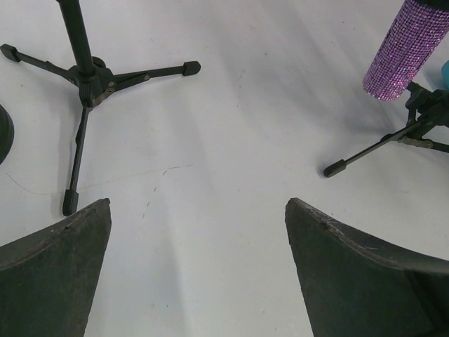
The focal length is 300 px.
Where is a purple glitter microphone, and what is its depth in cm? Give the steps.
Position in the image: (423, 22)
Edge pixels: (389, 32), (426, 59)
Size in the image = √((426 − 389)² + (59 − 32)²) = 46 px
Physical size ≈ 3.7 cm
Depth = focal length × physical size ÷ size in the image = 300 × 3.7 ÷ 46 = 24.1 cm
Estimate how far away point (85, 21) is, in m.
0.375
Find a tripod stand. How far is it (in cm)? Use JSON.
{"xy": [92, 77], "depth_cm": 27.5}
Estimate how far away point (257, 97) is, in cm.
34.7
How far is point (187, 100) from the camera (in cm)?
33.2
